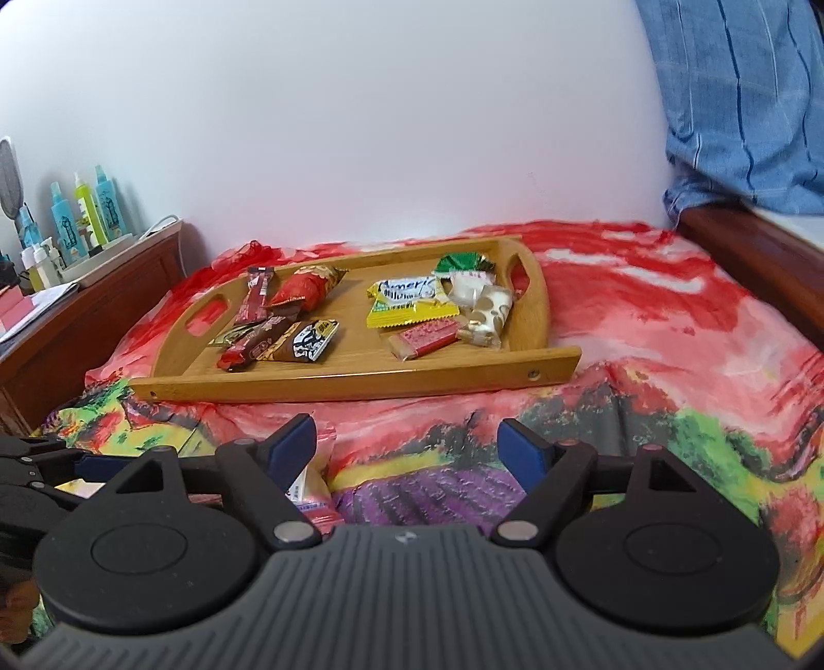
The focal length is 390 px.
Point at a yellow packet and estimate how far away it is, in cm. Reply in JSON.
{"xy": [405, 301], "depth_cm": 33.1}
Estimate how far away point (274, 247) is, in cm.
72.7
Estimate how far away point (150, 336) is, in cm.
47.9
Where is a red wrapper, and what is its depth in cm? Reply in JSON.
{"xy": [310, 284], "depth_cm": 37.9}
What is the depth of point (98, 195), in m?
0.607
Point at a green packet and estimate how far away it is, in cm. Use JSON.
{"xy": [464, 259], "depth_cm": 37.9}
